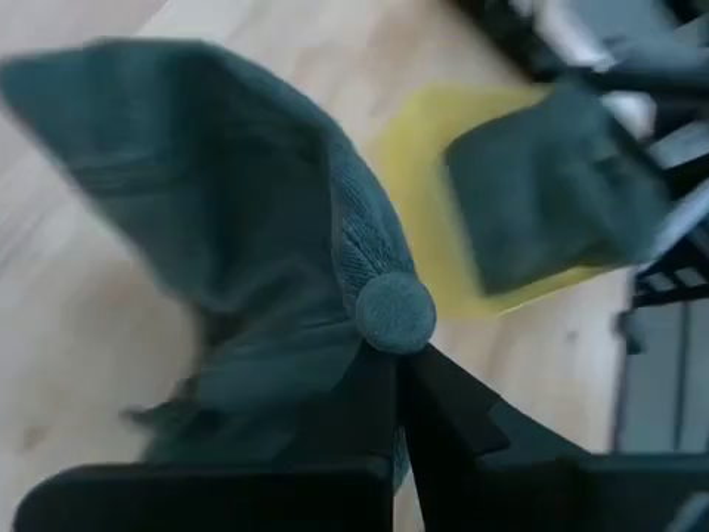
Which of the round top button @ <396, 314> and the spot at pixel <390, 393> is the camera farther from?

The farther one is the round top button @ <396, 314>.

Checking: how far is the spot at pixel <533, 269> from my camera right now (meters)?

Approximately 0.417 m.

Can you see whether the spot at pixel <430, 39> or the spot at pixel <299, 25> is farther from the camera?

Looks like the spot at pixel <430, 39>.

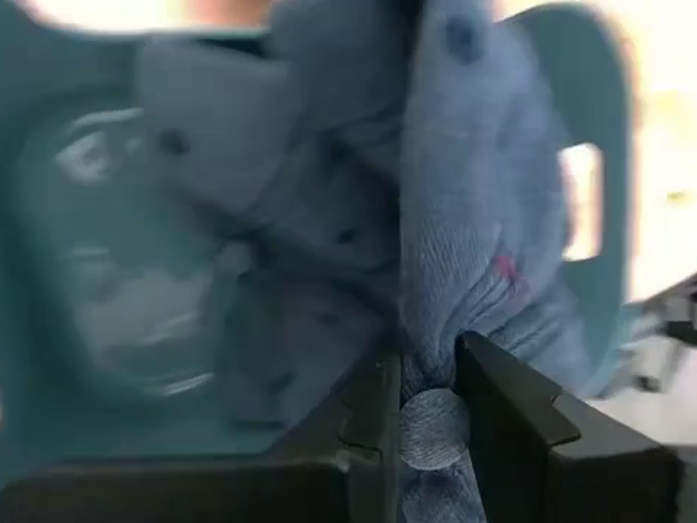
Checking: how far is the spot at pixel <253, 292> from my camera right now (meters)?

Approximately 0.218 m.

Can you see whether the spot at pixel <321, 343> or the spot at pixel <671, 268> is farther from the camera?

Looks like the spot at pixel <671, 268>.

